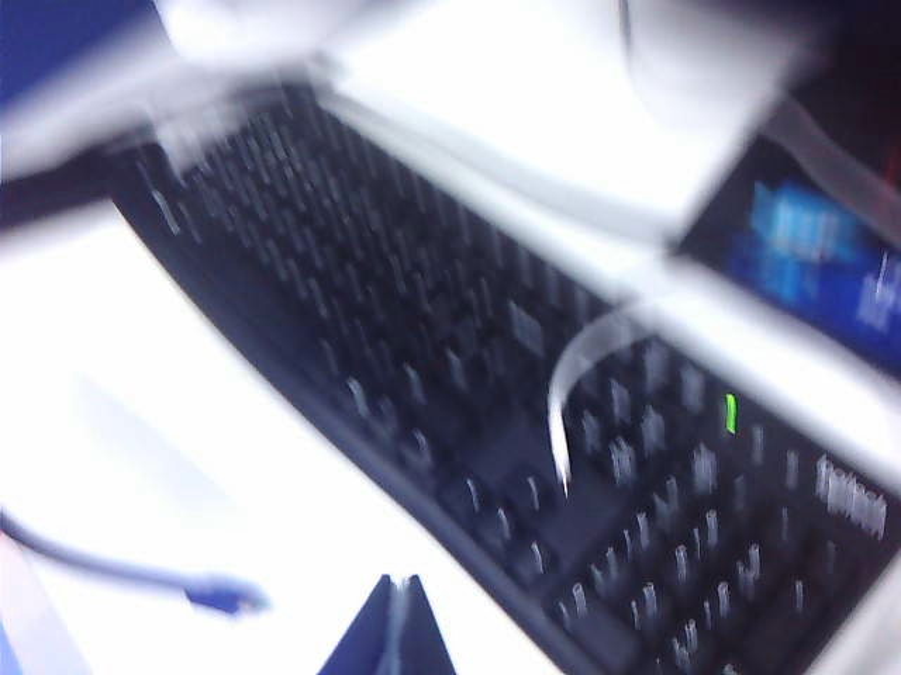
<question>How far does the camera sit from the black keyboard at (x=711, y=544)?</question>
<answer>262 mm</answer>
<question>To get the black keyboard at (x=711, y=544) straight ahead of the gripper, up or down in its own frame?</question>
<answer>down</answer>
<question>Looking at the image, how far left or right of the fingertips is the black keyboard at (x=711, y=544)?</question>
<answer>110 mm to the right</answer>
